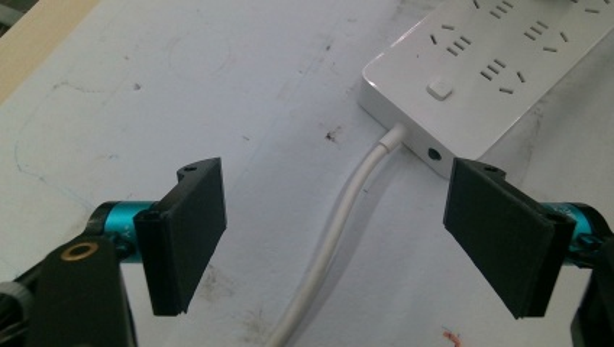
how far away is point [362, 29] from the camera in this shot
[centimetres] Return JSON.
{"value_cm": 24.3}
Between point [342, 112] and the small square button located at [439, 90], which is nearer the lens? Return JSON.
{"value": "small square button located at [439, 90]"}
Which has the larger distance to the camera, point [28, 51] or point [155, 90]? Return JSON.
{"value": "point [28, 51]"}
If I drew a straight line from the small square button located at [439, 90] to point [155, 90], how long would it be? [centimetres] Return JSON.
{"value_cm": 20.2}
